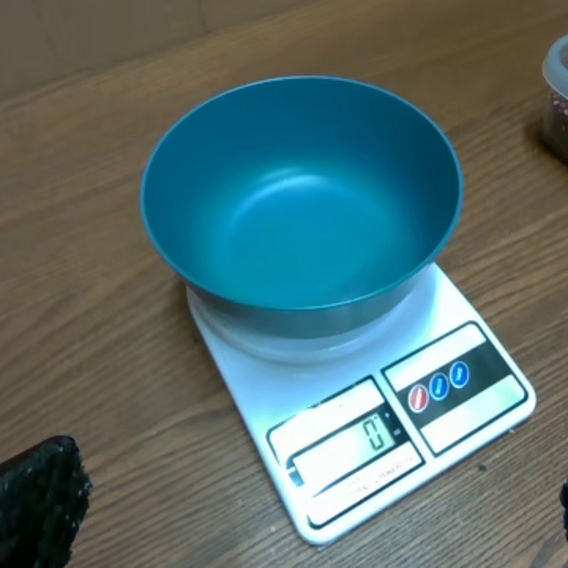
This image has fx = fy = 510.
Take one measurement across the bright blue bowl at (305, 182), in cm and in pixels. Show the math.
Actual size ≈ 16.6 cm
Opposite edges: (142, 188), (460, 200)
Size in pixels = √((460 - 142)² + (200 - 188)²) = 318 px
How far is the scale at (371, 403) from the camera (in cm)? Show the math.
Actual size ≈ 15.2 cm
Opposite edges: (245, 423), (473, 308)
Size in pixels = √((473 - 245)² + (423 - 308)²) = 255 px
Depth = focal length · actual size / size in pixels = 510 · 15.2 / 255 = 30.4 cm
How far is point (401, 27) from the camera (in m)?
0.543
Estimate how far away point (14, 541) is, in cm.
7.8
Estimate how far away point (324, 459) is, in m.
0.271
